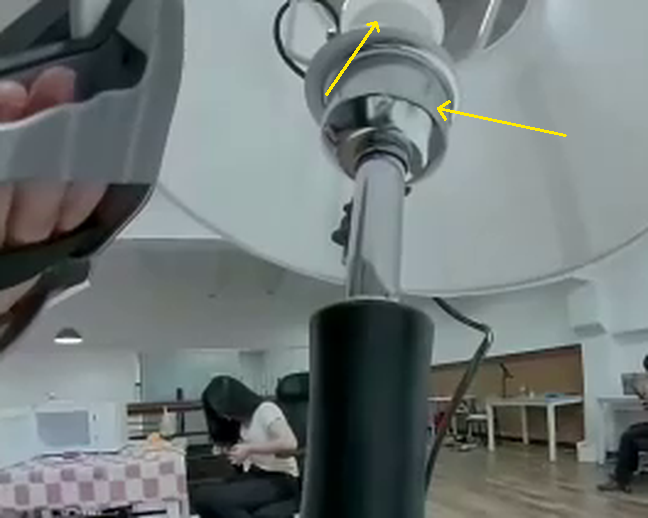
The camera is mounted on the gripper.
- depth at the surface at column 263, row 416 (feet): 6
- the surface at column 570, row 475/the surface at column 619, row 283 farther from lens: surface at column 619, row 283
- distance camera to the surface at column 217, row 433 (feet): 6
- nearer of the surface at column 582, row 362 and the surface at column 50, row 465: surface at column 50, row 465
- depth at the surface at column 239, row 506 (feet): 5
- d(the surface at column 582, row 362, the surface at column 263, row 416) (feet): 13
